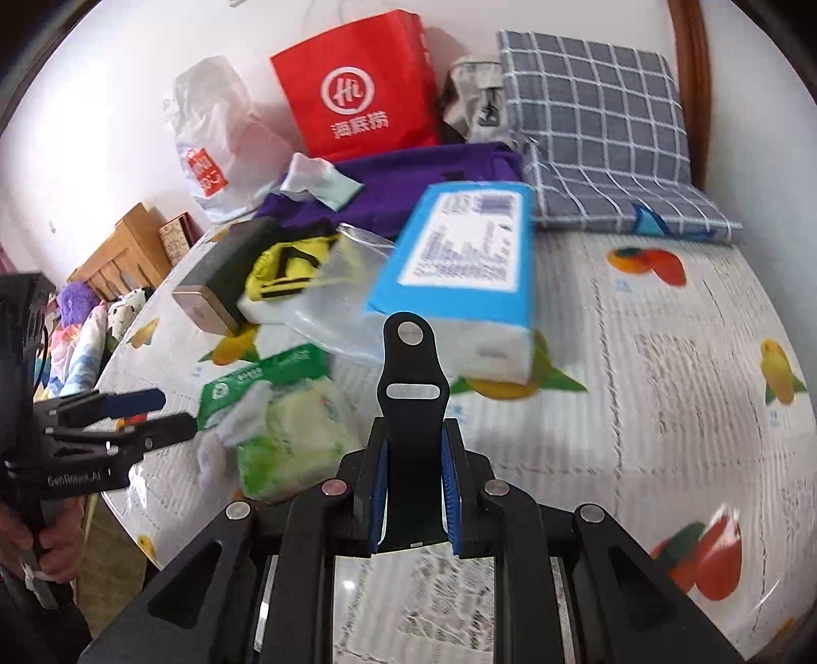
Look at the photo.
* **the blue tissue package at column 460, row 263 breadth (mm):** 87
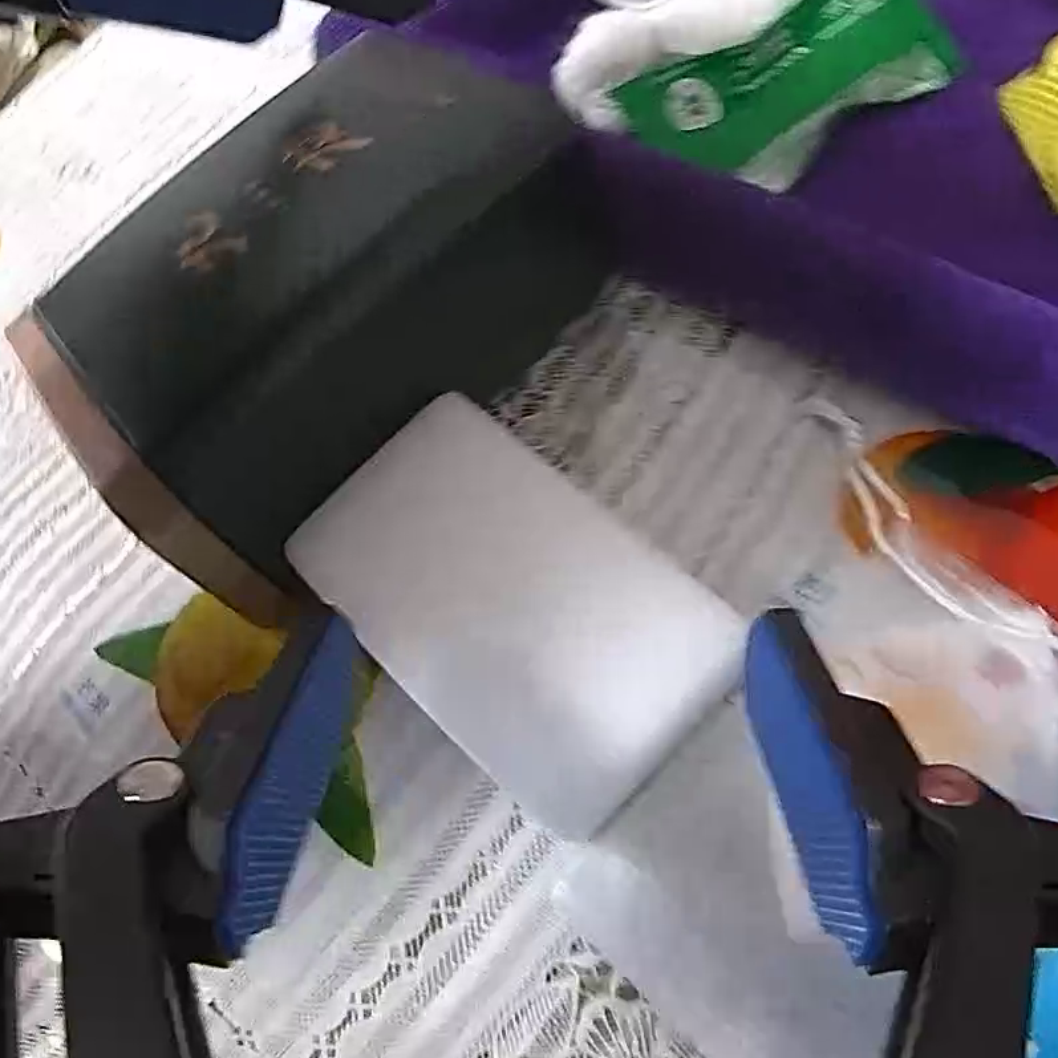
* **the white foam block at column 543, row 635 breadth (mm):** 48
